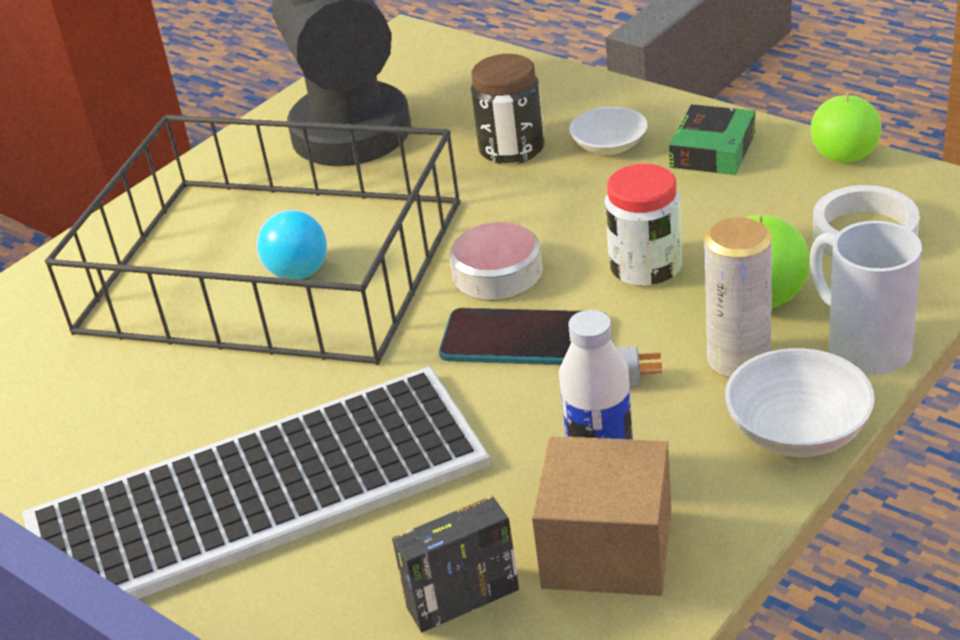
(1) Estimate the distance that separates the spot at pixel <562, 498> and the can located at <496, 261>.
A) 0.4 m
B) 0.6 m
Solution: A
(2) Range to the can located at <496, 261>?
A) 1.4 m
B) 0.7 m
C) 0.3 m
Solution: A
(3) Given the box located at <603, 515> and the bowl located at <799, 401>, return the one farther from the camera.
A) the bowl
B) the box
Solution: A
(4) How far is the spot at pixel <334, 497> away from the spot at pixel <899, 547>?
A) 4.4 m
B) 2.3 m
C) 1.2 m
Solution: C
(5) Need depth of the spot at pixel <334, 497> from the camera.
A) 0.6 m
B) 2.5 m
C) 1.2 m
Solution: C
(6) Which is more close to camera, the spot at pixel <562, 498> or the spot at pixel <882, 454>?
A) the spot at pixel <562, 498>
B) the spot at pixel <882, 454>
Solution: A
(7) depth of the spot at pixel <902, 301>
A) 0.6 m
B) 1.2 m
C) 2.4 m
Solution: B
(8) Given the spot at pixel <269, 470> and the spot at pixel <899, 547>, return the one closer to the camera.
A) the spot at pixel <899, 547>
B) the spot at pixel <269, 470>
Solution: B
